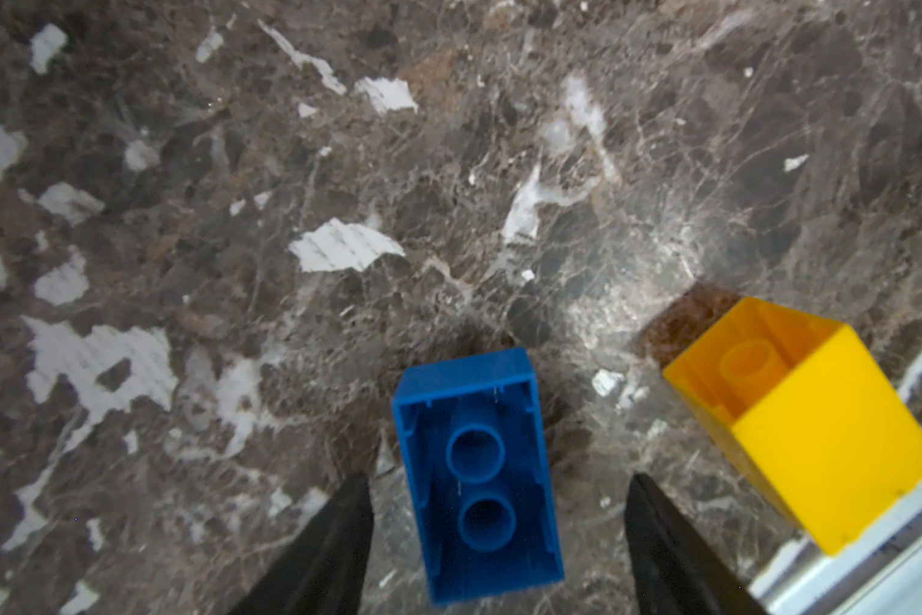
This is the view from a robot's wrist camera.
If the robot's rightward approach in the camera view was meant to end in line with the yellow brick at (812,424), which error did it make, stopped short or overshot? stopped short
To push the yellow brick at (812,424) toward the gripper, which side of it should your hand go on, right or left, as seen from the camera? right
